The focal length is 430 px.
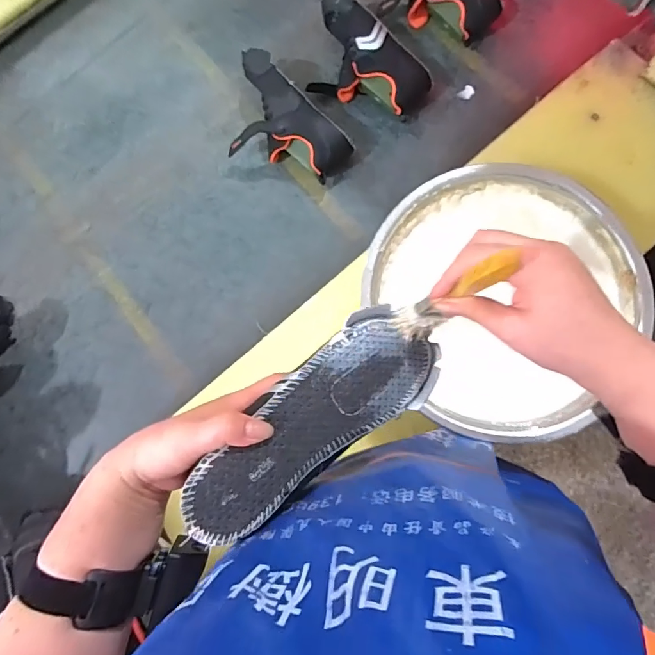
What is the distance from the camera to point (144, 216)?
0.74 m

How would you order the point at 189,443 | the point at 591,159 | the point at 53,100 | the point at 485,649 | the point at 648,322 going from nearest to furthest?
the point at 485,649
the point at 189,443
the point at 648,322
the point at 591,159
the point at 53,100

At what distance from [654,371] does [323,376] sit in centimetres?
21.6

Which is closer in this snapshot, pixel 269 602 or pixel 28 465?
pixel 269 602

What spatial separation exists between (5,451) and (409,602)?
0.76 m

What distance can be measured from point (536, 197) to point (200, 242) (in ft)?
1.69

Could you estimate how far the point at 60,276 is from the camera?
29.48 inches

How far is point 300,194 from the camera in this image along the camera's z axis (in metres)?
0.72

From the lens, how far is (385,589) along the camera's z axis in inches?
8.26

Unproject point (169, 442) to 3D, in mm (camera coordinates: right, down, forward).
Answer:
(-110, 81, 317)

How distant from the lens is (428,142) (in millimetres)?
703

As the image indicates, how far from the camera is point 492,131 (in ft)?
2.27

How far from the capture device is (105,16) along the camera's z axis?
31.43 inches

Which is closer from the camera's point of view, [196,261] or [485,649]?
[485,649]

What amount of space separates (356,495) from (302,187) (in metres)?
0.54

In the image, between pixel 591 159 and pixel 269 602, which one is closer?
pixel 269 602

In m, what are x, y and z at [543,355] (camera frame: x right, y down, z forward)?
(0.140, 0.017, 0.271)

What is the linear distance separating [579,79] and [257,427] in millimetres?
723

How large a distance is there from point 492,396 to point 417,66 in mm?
600

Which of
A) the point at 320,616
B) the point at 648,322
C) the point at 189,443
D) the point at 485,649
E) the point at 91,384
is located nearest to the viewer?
the point at 485,649

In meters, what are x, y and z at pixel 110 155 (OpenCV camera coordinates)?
(-0.372, -0.299, 0.766)

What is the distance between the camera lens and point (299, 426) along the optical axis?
331 millimetres

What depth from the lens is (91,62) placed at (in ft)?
2.62
